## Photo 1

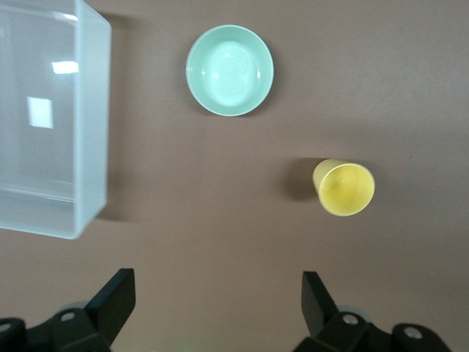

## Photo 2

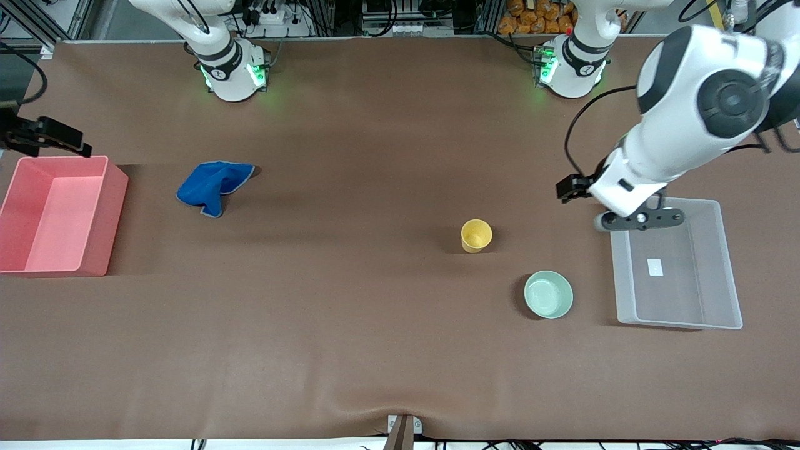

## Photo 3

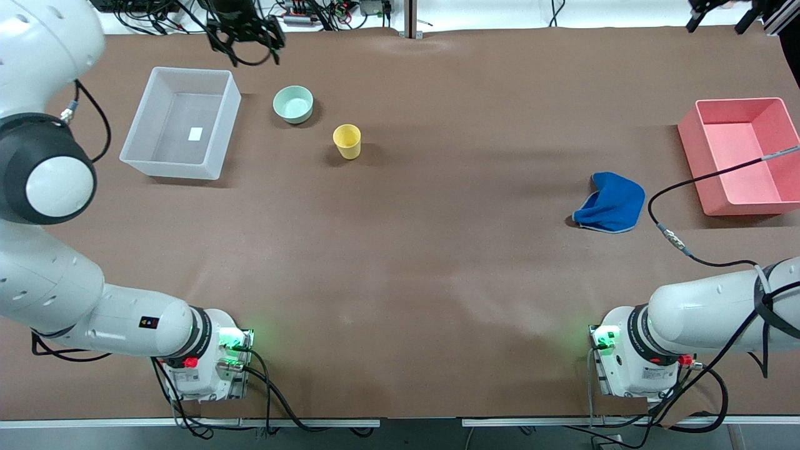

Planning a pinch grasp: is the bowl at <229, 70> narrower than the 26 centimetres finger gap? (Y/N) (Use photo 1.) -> Y
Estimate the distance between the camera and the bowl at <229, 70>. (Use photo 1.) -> 43.3 centimetres
